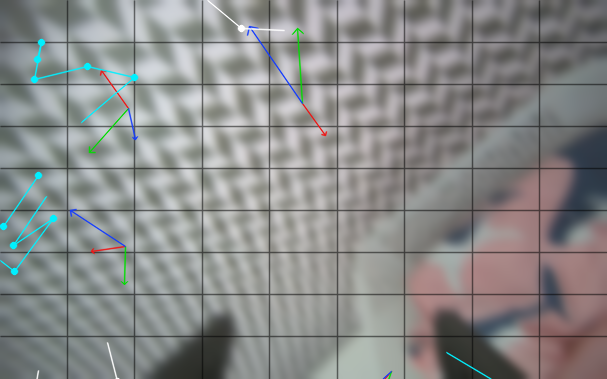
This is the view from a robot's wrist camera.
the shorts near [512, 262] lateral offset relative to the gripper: right by 18.5 cm
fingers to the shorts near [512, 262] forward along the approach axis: 8.8 cm
